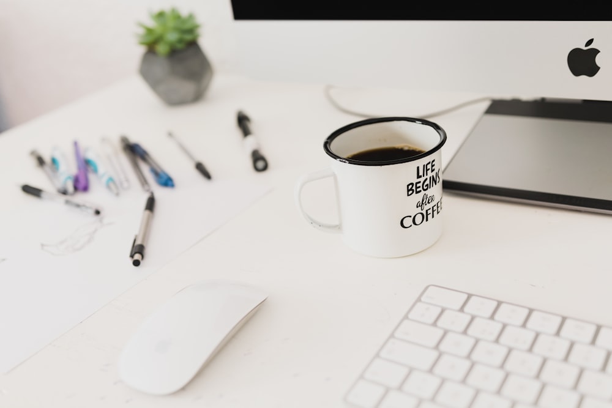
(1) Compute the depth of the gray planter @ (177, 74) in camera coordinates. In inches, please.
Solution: 36.1 inches
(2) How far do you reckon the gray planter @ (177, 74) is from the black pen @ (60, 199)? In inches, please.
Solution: 8.5 inches
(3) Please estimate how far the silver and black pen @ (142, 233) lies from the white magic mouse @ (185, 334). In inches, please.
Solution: 6.0 inches
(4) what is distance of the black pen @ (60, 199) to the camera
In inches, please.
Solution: 30.1 inches
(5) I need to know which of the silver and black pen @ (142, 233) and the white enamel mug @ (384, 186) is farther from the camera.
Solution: the silver and black pen
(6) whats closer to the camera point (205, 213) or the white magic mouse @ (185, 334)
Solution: the white magic mouse @ (185, 334)
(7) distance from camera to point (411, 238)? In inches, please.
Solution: 24.1 inches
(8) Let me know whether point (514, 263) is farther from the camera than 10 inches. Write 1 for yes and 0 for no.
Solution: 1
